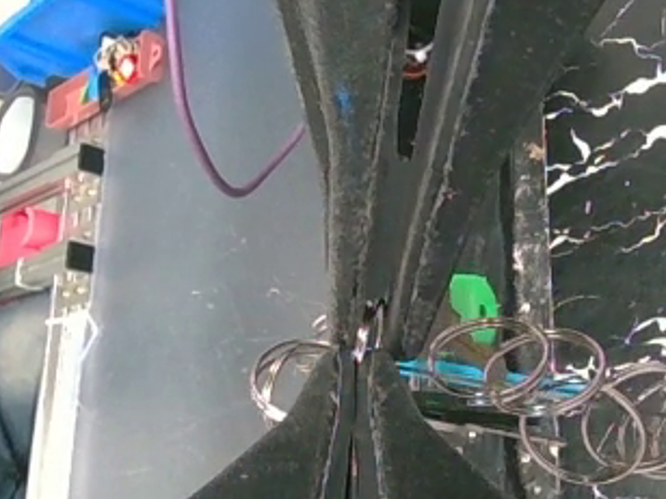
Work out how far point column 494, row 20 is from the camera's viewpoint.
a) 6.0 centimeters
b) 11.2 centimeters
b
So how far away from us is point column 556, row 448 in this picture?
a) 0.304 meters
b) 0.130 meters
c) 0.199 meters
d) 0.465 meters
d
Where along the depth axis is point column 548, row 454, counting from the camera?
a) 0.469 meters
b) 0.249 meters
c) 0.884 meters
a
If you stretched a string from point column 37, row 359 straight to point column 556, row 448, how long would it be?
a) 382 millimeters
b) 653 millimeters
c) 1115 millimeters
b
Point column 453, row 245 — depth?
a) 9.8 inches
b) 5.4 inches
b
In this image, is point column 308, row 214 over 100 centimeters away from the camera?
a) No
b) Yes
a
